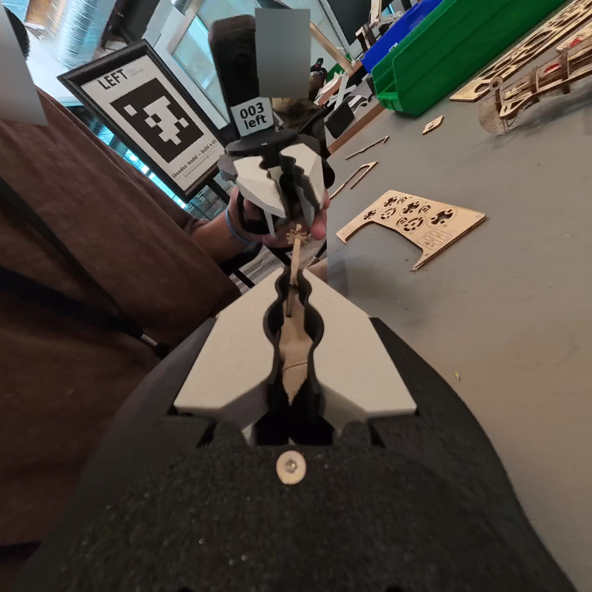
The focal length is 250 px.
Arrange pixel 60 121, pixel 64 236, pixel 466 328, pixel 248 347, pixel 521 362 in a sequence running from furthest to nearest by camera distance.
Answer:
pixel 60 121, pixel 64 236, pixel 466 328, pixel 521 362, pixel 248 347

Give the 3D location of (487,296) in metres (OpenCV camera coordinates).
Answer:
(0.118, 0.000, 0.154)

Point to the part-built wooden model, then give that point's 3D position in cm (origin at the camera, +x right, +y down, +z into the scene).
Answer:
[528,86], at (20.3, -18.3, 21.7)

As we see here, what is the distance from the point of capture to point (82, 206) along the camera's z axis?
24.9 centimetres

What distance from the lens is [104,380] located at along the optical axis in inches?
8.07

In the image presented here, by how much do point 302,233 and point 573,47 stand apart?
261 millimetres

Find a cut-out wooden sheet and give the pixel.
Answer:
[413,221]

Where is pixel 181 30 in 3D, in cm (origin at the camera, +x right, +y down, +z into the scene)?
(-178.3, -413.6, 387.6)

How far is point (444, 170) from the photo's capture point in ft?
0.920

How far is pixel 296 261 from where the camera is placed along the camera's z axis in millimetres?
144

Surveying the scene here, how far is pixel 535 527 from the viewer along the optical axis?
8.8 centimetres

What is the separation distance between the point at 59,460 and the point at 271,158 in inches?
11.16

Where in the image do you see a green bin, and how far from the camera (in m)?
(448, 57), 0.400 m

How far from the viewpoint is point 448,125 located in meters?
0.351

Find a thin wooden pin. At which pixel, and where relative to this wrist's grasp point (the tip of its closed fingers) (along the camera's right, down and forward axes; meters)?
(295,253), offset (0.001, -0.010, -0.004)

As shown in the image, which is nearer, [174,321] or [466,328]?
[466,328]

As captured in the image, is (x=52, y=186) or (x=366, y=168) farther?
(x=366, y=168)

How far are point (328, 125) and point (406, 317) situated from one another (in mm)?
798

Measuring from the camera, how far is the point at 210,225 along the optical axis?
1.277ft

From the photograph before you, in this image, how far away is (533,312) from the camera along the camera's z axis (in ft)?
0.431

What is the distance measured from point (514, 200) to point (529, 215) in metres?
0.025
